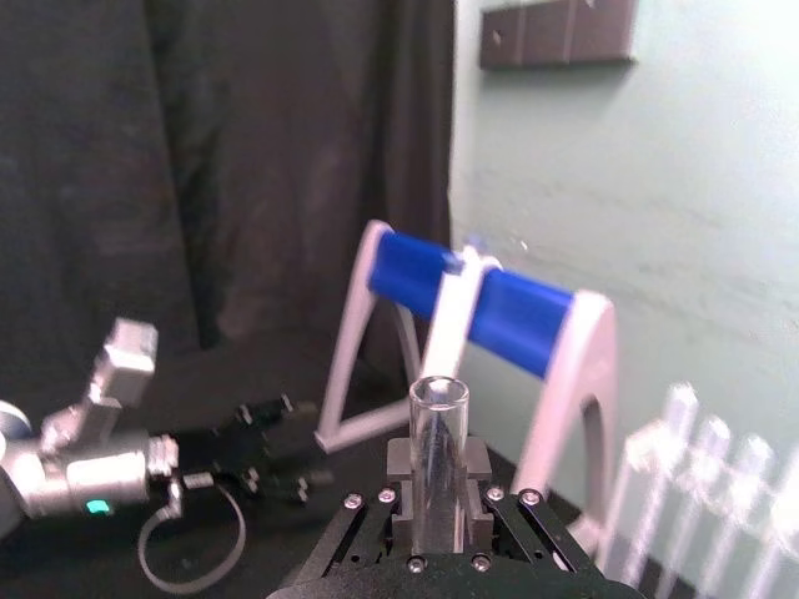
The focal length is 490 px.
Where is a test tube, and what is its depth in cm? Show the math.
Position in the image: (437, 481)
Edges: (411, 465), (464, 464)
Apparent size = sqrt((464 - 411)^2 + (465 - 464)^2) = 53 px
True size: about 1.5 cm
Depth = focal length * true size / apparent size = 490 * 1.5 / 53 = 13.9 cm
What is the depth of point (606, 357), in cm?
36.8
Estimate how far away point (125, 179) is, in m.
0.68
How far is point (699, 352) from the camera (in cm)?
67.7
